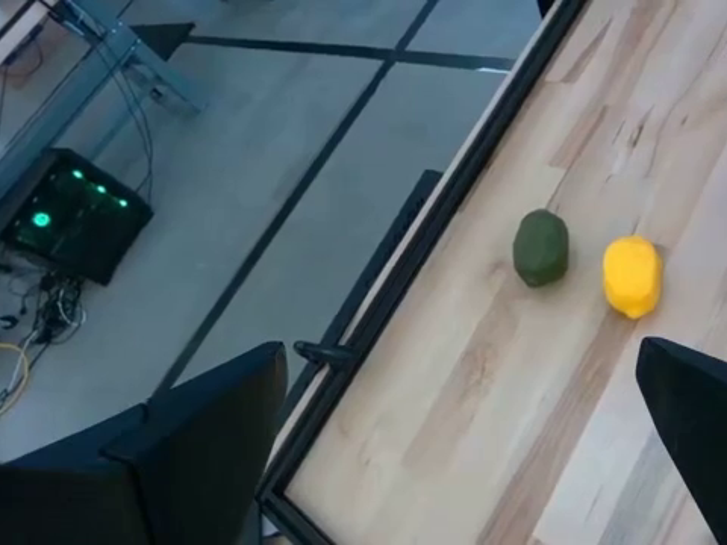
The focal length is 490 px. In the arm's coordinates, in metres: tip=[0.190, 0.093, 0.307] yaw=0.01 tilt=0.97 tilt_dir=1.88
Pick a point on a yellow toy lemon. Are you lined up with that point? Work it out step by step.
Yellow toy lemon: at (632, 259)
Going straight down, the gripper lands at: (604, 516)
Gap right in the image ≈ 0.062 m
Gap up in the image ≈ 0.183 m
Image right, in the arm's axes = (cos(yaw), sin(yaw)) = (cos(0.01), sin(0.01)) = (1.000, 0.010)
Image up, in the arm's axes = (-sin(yaw), cos(yaw)) = (-0.010, 1.000)
Move = gap right × image right + gap up × image up = 0.062 × (1.000, 0.010) + 0.183 × (-0.010, 1.000) = (0.060, 0.184) m
Goal = tip + move = (0.190, 0.093) + (0.060, 0.184) = (0.250, 0.277) m
Length of the move = √(0.060² + 0.184²) = 0.194 m
Lined up (within 0.02 m)? 0.194 ≥ 0.02, so no
